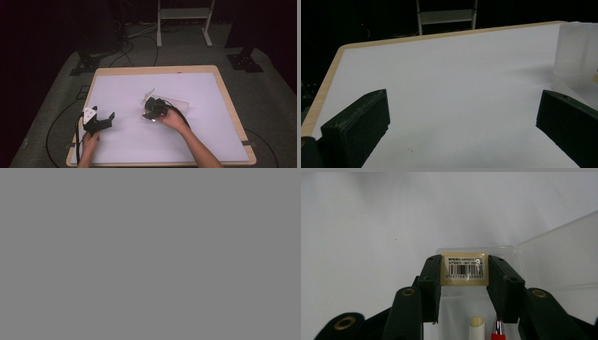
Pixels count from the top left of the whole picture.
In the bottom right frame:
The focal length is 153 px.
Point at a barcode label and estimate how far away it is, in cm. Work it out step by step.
Pixel: (464, 274)
Edge pixels: (444, 269), (484, 269)
Apparent size = 484 - 444 = 40 px
Actual size ≈ 2.3 cm
Distance = focal length × actual size / apparent size = 153 × 2.3 / 40 = 8.8 cm
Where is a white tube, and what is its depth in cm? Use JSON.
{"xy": [477, 325], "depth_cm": 12.6}
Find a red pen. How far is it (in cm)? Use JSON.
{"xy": [499, 331], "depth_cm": 12.8}
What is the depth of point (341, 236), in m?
0.16
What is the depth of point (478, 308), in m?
0.14
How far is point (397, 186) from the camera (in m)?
0.18
